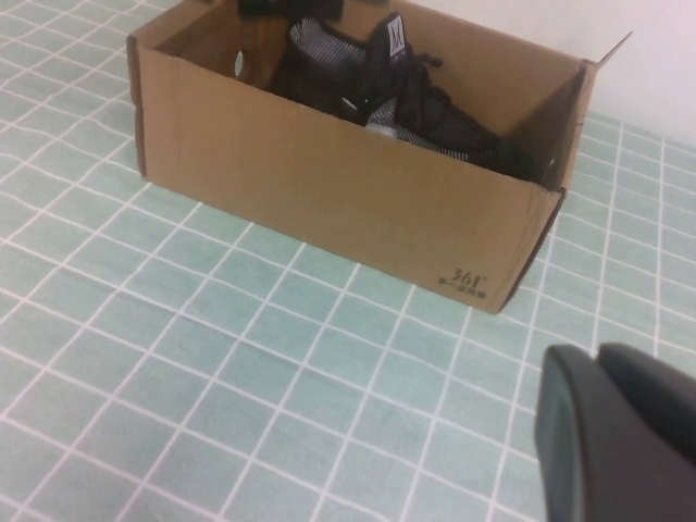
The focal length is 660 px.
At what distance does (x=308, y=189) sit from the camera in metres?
0.49

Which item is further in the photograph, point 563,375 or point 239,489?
point 239,489

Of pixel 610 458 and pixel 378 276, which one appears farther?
pixel 378 276

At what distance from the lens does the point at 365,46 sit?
609 mm

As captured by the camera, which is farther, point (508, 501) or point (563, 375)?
point (508, 501)

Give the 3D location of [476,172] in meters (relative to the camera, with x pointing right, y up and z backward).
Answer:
(0.085, 0.066, -0.428)

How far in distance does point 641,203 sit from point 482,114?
18.0 centimetres

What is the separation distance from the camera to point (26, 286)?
18.26 inches

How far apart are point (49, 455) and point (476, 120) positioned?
0.46 meters

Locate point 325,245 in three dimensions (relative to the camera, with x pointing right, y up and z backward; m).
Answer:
(-0.016, 0.023, -0.527)

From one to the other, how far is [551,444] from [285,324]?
36.9cm

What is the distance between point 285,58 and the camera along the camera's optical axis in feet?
1.98

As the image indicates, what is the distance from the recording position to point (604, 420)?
3.52 inches

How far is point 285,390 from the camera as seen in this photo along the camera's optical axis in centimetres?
43.2

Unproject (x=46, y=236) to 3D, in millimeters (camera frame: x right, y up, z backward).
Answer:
(-226, 29, -503)

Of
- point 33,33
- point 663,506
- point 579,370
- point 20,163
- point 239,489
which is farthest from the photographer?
point 33,33

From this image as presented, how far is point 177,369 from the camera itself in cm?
43.2

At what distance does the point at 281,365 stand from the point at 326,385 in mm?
34

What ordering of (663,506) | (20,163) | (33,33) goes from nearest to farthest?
(663,506) < (20,163) < (33,33)

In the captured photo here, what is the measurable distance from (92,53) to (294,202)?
35.8cm

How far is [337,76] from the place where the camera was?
0.58 meters

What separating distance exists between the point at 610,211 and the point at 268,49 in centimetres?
37.0

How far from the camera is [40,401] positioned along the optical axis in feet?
1.31
